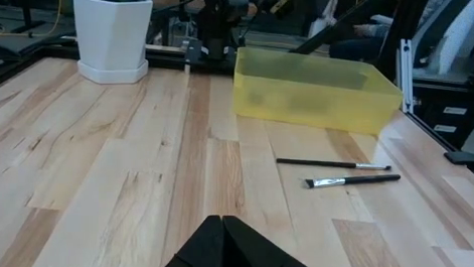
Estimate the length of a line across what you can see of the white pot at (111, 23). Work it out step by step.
Physical size ≈ 11.5 cm
Edge pixels: (78, 36), (144, 40)
Apparent size = sqrt((144 - 78)^2 + (40 - 36)^2) = 66 px
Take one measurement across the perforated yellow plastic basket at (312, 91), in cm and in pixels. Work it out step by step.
Physical size ≈ 24.3 cm
Edge pixels: (234, 80), (400, 103)
Apparent size = sqrt((400 - 234)^2 + (103 - 80)^2) = 168 px
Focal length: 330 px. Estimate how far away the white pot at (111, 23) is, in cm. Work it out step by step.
Depth = focal length * physical size / apparent size = 330 * 11.5 / 66 = 57.5 cm
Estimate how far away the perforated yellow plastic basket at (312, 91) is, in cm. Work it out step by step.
Depth = focal length * physical size / apparent size = 330 * 24.3 / 168 = 47.7 cm
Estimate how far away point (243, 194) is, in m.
0.35
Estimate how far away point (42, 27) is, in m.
4.25
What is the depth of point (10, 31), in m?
3.98
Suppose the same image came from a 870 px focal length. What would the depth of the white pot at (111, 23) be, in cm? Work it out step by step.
Depth = focal length * physical size / apparent size = 870 * 11.5 / 66 = 151.6 cm
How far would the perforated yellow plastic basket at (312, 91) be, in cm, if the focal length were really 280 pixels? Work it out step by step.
Depth = focal length * physical size / apparent size = 280 * 24.3 / 168 = 40.5 cm
